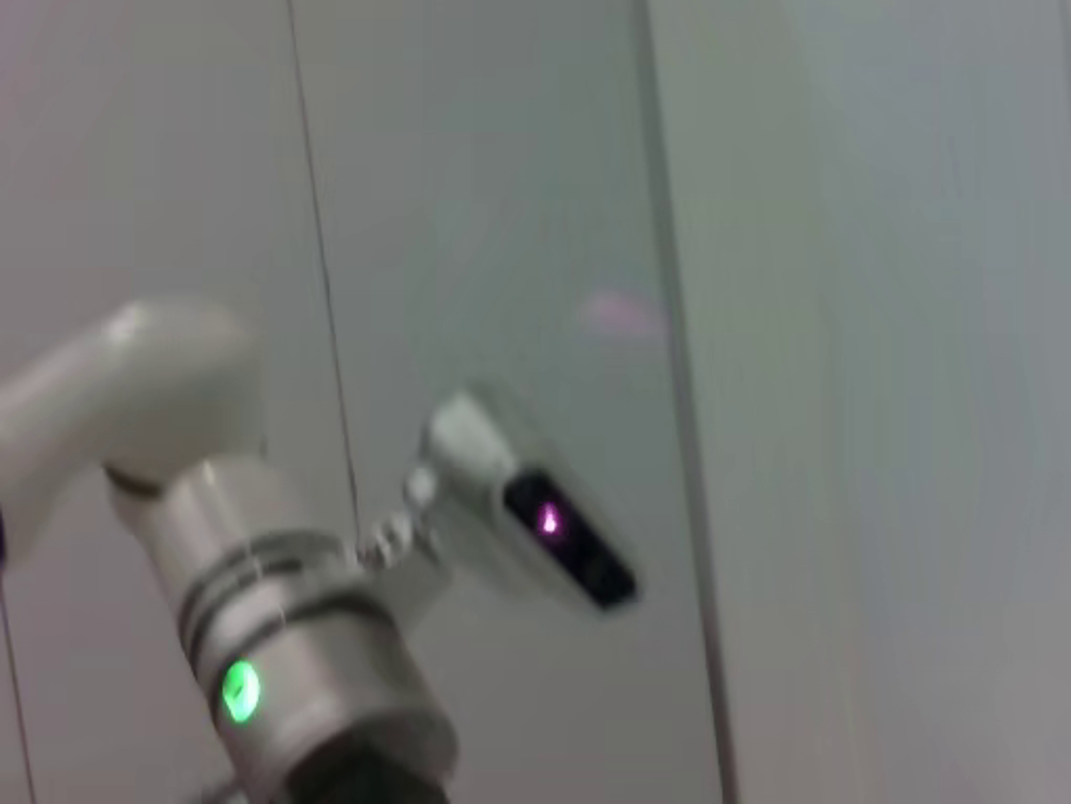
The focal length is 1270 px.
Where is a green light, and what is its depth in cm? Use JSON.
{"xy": [240, 693], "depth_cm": 37.3}
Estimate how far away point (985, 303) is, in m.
0.748
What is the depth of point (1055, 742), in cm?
74.3
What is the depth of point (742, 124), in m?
1.164
